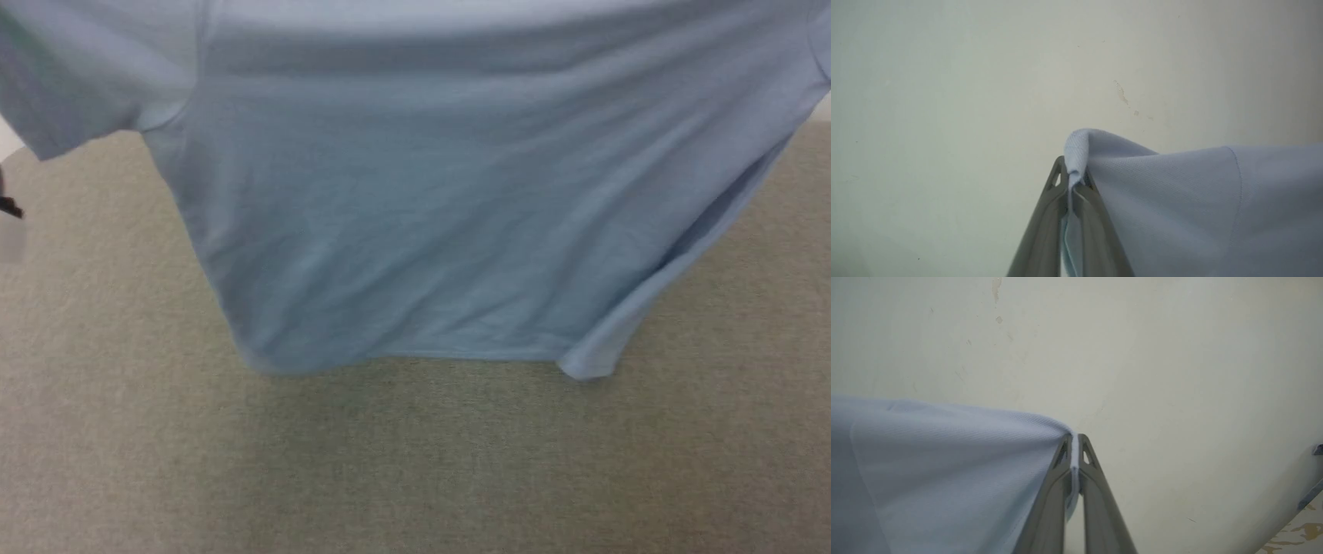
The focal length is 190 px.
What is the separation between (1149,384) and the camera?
19.65 inches

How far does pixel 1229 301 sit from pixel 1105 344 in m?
0.32

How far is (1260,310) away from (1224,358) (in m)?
0.13

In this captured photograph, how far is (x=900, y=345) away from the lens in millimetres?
497

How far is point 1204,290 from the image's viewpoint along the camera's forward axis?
0.44 meters

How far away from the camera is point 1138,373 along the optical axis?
49.4 cm

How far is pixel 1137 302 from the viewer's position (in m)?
0.46

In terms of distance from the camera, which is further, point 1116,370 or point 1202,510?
point 1202,510

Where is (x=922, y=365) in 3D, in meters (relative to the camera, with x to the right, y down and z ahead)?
(-0.422, -0.135, 0.508)

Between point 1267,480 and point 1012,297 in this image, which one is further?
point 1267,480

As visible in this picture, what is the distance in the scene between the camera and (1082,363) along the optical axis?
0.49 meters

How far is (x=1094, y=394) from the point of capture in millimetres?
506

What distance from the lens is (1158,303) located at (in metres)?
0.46

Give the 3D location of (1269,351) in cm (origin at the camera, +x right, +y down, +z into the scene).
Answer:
(48.3, -15.6, 44.7)

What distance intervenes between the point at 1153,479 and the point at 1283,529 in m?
0.48

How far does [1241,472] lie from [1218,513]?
0.15m

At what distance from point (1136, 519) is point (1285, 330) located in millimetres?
642

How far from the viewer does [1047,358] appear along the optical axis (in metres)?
0.49

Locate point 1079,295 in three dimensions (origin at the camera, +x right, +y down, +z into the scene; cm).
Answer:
(0.8, -29.1, 45.9)

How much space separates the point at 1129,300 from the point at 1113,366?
0.526ft
